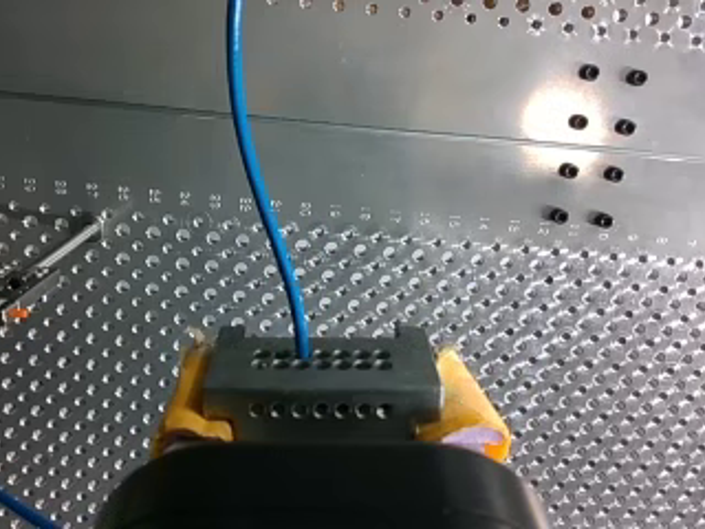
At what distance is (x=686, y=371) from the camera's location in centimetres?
48.9

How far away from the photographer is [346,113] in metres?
0.423

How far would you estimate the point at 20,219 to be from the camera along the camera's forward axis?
16.87 inches

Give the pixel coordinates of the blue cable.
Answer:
[256, 188]

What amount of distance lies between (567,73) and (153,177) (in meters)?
0.269

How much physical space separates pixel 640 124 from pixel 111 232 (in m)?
0.349

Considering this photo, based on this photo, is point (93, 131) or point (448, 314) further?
point (448, 314)

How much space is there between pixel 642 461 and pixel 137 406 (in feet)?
1.238

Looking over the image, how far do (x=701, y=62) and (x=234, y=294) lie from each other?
33.0cm

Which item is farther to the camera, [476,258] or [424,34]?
[476,258]

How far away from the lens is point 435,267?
1.498 ft

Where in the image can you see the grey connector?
(320, 369)

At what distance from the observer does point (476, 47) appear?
417 mm

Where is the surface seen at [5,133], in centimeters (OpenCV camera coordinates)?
(-22.0, -8.3, 41.3)

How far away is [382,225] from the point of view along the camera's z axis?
1.461 ft

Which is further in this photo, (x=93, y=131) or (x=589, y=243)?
(x=589, y=243)

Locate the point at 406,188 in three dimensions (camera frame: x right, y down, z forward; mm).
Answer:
(35, -50, 439)

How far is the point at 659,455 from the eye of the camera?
0.510 meters

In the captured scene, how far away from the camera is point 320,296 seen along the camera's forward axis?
0.457 meters
